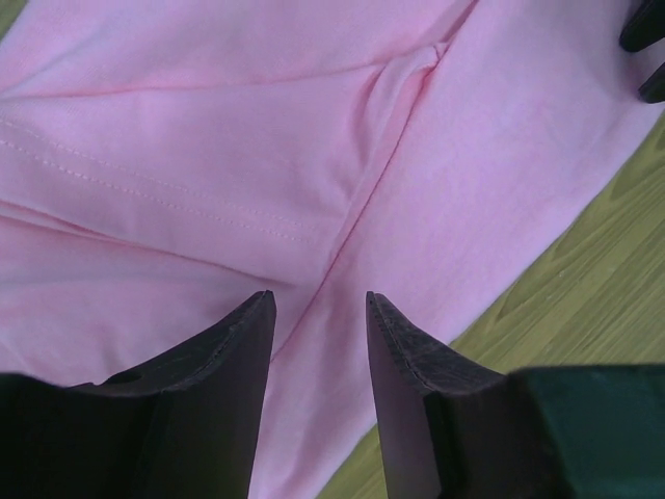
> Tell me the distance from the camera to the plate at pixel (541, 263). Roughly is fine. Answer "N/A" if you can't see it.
N/A
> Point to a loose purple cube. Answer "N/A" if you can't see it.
N/A
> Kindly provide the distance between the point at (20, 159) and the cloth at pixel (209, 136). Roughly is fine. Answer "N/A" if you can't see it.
0.06 m
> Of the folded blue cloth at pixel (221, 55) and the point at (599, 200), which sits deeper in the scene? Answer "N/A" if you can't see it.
N/A
